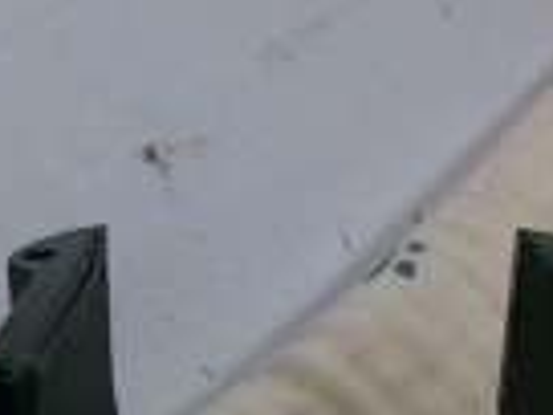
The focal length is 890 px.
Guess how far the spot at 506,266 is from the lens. 14 cm
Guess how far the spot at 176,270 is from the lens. 15 cm
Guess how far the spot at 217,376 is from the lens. 14 cm
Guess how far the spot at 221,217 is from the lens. 16 cm
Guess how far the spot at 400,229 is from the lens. 17 cm
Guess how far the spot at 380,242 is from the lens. 17 cm
